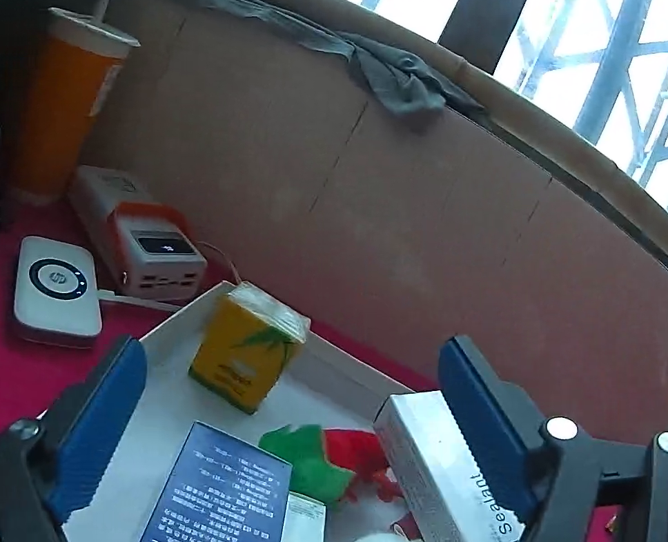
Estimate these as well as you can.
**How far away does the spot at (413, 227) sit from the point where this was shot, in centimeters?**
Around 39 cm.

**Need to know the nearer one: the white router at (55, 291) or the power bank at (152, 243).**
The white router is in front.

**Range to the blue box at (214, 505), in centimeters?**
The blue box at (214, 505) sits about 14 cm away.

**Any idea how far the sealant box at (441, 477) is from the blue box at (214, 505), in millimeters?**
They're about 99 mm apart.

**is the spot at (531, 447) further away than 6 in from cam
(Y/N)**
N.

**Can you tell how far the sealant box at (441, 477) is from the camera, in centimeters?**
Roughly 17 cm from the viewpoint.

